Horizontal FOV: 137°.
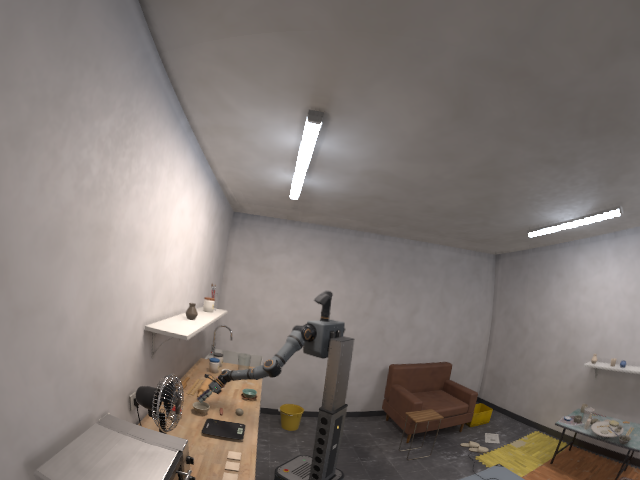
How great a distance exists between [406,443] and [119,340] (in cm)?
305.3

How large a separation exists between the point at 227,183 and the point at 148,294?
1.36 meters

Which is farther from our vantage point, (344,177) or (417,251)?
(417,251)

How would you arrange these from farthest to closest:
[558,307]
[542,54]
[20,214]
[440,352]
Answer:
[440,352]
[558,307]
[542,54]
[20,214]

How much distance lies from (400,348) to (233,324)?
7.275 feet

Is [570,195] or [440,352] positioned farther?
[440,352]

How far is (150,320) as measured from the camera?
1.16 meters

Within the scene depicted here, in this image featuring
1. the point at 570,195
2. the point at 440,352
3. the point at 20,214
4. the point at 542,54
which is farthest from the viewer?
the point at 440,352

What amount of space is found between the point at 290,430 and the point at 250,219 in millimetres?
2621

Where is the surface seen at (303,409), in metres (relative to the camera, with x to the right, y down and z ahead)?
(-0.195, 2.008, 2.719)

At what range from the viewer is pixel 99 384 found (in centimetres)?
65.3

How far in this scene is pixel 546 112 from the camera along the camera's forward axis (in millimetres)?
761

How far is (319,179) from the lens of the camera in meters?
1.96

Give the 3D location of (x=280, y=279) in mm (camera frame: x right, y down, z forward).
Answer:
(-481, 481, 3202)

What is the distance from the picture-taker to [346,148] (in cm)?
146.3

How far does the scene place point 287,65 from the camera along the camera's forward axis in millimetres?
863

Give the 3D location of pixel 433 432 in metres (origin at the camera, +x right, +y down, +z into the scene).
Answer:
(1.438, 2.439, 2.549)

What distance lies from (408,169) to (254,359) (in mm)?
2602

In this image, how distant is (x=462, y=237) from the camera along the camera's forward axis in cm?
306.7

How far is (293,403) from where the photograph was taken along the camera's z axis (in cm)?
297.1

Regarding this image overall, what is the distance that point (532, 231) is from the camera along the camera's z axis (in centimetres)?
225.5

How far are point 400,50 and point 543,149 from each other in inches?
38.18

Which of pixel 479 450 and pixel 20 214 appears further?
pixel 479 450
